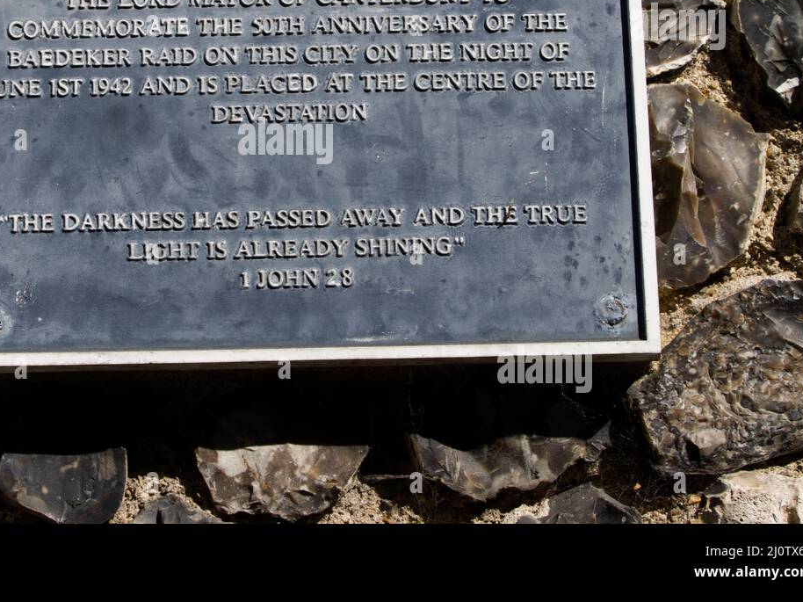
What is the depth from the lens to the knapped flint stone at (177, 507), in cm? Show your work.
Opposite edges: (131, 521), (223, 521)
Actual size across the view ≈ 25.4 cm
Size in pixels = 223 - 131 = 92 px
Focal length ≈ 1160 px
Depth = focal length × actual size / size in pixels = 1160 × 25.4 / 92 = 320.3 cm
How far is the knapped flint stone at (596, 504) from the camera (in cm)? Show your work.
Opposite edges: (540, 518), (640, 518)
Actual size across the view ≈ 27.7 cm
Size in pixels = 640 - 540 = 100 px
Depth = focal length × actual size / size in pixels = 1160 × 27.7 / 100 = 321.3 cm
